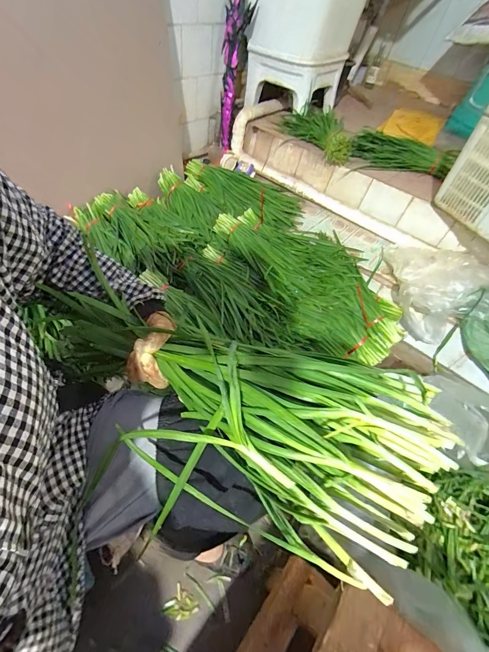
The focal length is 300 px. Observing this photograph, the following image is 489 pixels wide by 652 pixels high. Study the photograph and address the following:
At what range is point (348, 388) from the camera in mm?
288

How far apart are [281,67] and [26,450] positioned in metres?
1.583

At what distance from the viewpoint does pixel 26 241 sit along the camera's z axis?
0.861 ft

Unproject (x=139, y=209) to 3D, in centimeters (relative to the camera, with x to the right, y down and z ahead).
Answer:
(-38.4, -42.3, 104.8)

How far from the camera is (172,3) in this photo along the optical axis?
1.035 metres

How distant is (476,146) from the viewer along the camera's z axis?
2.734 feet

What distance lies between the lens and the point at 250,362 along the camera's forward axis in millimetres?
312

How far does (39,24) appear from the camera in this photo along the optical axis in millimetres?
1016

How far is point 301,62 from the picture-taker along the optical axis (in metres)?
1.164

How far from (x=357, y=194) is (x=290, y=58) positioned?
0.608m

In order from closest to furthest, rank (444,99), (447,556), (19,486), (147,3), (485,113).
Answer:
(19,486) → (447,556) → (485,113) → (147,3) → (444,99)

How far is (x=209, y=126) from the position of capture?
1.434 m

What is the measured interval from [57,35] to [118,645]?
179.9 centimetres

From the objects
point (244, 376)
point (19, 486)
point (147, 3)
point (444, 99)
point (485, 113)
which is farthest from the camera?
point (444, 99)

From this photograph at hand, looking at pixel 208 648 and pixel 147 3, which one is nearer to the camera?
pixel 208 648

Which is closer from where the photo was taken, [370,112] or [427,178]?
[427,178]

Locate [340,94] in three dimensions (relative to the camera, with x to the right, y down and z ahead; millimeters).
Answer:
(556, -1364, 1765)

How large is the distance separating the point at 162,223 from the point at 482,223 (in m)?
0.950

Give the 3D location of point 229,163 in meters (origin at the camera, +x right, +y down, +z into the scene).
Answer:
(-0.075, -0.765, 1.381)

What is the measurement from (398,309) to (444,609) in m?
0.728

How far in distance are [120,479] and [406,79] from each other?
233.1 cm

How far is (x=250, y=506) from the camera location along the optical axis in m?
0.339
